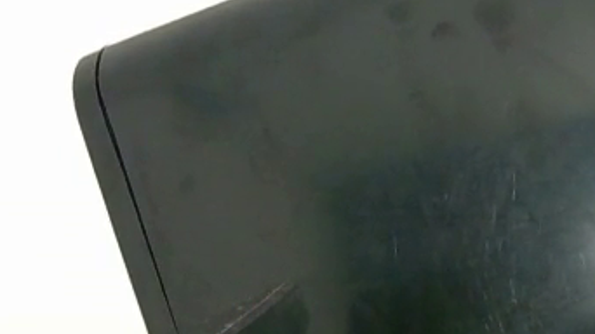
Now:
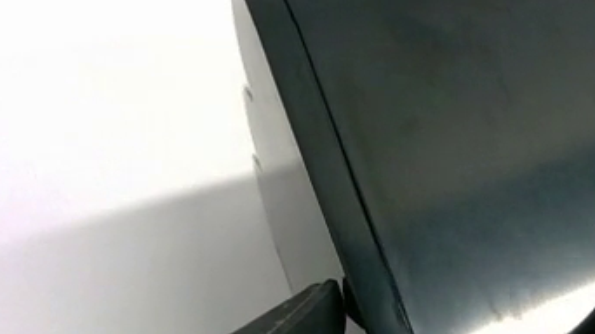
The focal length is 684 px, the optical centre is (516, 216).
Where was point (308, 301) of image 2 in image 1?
on the gripper
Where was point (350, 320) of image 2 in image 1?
on the gripper
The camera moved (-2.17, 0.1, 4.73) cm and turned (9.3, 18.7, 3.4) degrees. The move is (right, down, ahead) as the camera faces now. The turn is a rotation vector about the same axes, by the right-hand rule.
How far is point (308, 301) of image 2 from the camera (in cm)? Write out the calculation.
Same point in image 1: it moves with the camera, so can't triangulate
Estimated depth ≈ 13.4 cm
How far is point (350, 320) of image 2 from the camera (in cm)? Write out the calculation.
Same point in image 1: it moves with the camera, so can't triangulate
Estimated depth ≈ 14.6 cm
